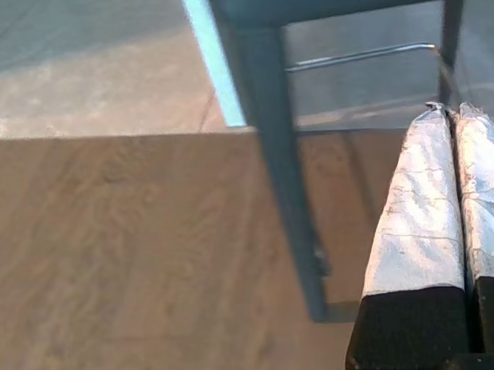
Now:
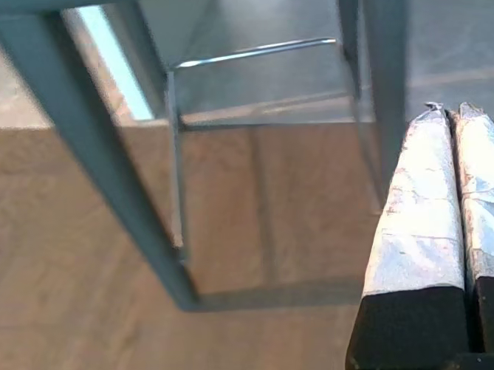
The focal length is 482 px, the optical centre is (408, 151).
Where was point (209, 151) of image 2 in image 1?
[308, 158]
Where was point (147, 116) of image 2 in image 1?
[240, 122]
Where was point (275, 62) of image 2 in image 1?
[356, 66]
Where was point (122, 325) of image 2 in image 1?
[254, 336]
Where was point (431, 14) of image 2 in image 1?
out of view
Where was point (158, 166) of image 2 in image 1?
[259, 173]
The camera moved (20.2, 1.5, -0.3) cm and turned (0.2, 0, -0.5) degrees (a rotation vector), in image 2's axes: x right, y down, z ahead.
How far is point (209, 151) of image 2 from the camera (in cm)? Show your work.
In image 1: (308, 158)
Lens distortion: small
Without the rotation = (308, 158) rotated by (-0.2, 0, 0.5) degrees = (308, 159)
Disparity in x = 308 − 209 = 99 px
Pixels from centre = 308 − 408 = -100 px
Depth = (focal length × move right − pixels from centre × move ahead) / disparity = (482 × 20.2 − (-100) × (-0.3)) / 99 = (9736.4 − 30) / 99 = 9706.4 / 99 = 98.0 cm
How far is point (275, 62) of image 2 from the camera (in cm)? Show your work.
In image 1: (356, 66)
Lens distortion: small
Without the rotation = (356, 66) rotated by (-0.2, 0, 0.5) degrees = (357, 67)
Disparity in x = 357 − 275 = 82 px
Pixels from centre = 357 − 408 = -51 px
Depth = (focal length × move right − pixels from centre × move ahead) / disparity = (482 × 20.2 − (-51) × (-0.3)) / 82 = (9736.4 − 15.3) / 82 = 9721.1 / 82 = 118.6 cm
